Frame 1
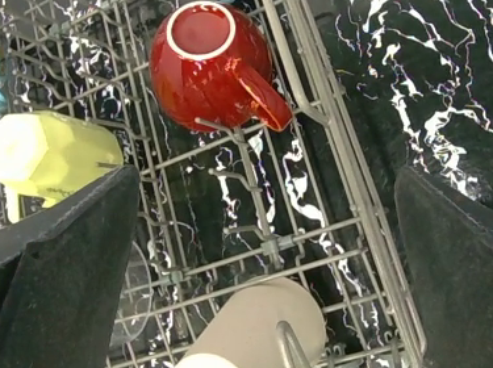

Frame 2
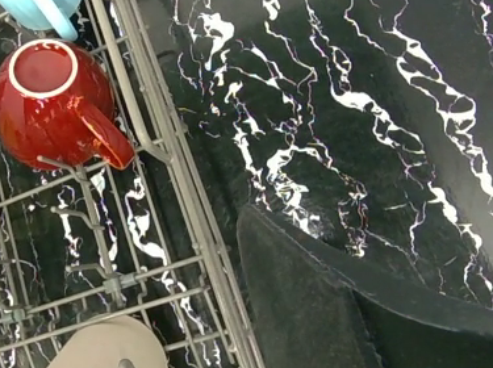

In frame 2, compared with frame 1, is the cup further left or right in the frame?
left
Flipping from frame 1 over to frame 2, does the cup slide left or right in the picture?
left
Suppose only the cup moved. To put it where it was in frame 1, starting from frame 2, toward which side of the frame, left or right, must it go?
right
